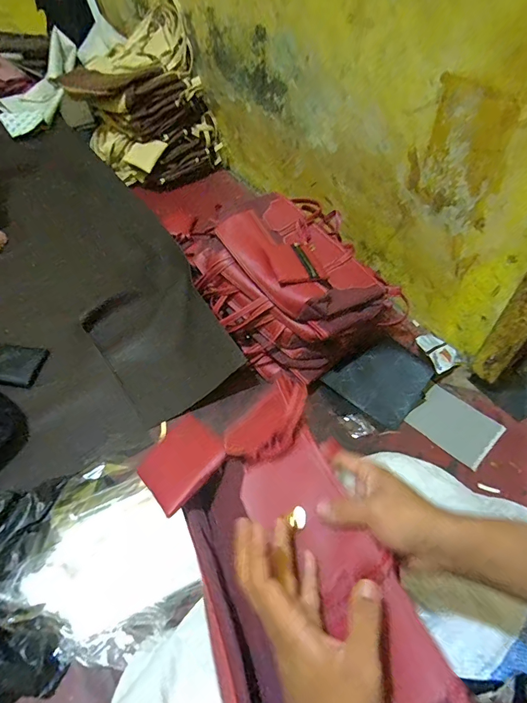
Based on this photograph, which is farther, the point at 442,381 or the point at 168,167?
the point at 168,167

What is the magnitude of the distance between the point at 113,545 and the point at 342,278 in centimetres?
69.0

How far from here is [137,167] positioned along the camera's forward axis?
150.1 centimetres

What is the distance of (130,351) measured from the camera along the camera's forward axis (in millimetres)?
961

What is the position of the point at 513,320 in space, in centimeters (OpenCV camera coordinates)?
(47.2, -5.9, 76.0)

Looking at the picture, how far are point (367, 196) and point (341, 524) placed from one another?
0.929 metres

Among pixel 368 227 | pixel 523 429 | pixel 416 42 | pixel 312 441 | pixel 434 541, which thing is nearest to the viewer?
pixel 434 541

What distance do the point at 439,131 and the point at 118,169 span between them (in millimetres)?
1204

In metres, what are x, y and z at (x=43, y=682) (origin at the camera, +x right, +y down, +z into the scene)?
(-0.310, 0.467, 0.567)

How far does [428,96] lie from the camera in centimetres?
76.4

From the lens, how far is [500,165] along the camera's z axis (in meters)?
0.706

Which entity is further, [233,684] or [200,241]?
[200,241]

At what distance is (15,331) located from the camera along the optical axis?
3.205ft

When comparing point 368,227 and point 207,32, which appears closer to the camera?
point 368,227

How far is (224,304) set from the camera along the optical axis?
0.933m

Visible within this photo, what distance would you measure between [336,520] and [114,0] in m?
2.659

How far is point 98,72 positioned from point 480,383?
1.645 metres

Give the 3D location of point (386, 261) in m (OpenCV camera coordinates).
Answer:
(0.333, -0.243, 1.092)

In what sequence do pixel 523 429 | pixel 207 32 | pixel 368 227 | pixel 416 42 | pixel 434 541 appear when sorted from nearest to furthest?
pixel 434 541 < pixel 416 42 < pixel 523 429 < pixel 368 227 < pixel 207 32

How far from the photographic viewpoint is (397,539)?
33.8 centimetres

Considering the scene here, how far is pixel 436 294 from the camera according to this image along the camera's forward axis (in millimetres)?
969

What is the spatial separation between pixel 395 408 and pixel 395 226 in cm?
47.6

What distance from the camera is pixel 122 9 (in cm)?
203.2
